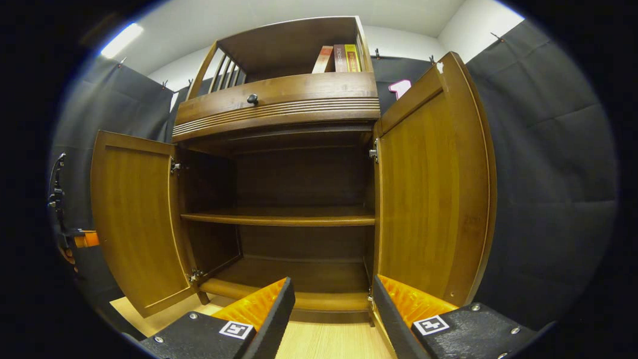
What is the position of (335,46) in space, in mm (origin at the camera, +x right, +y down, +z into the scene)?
(62, -628, 616)

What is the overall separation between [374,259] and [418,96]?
41.1cm

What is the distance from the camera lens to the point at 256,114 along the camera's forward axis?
42.2 cm

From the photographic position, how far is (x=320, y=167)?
0.784 m

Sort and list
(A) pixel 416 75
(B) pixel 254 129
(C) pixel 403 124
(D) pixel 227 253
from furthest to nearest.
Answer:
(A) pixel 416 75 → (D) pixel 227 253 → (B) pixel 254 129 → (C) pixel 403 124

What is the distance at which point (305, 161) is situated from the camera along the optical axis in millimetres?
795

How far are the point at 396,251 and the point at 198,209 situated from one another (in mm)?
610

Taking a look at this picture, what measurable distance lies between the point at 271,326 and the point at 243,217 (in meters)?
0.422

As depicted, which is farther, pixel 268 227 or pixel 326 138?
pixel 268 227

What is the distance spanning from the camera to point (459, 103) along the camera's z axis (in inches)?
4.82

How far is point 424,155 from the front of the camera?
0.680 feet

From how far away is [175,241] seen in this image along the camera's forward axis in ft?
1.407

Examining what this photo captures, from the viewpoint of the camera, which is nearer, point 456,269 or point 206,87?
point 456,269

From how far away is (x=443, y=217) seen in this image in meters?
0.165

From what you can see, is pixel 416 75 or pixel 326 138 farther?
pixel 416 75

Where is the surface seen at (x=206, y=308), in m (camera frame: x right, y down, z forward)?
(-0.413, 0.512, 0.453)

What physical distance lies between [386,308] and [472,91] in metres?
0.197

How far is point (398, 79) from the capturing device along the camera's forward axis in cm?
97.4

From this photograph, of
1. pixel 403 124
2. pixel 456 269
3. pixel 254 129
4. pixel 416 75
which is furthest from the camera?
pixel 416 75

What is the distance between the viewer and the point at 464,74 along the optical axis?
4.14 inches

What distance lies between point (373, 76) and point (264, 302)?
52.0cm

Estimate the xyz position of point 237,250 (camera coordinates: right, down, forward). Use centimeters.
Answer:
(-38.7, 37.2, 79.7)

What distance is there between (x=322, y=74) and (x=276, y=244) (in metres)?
0.778
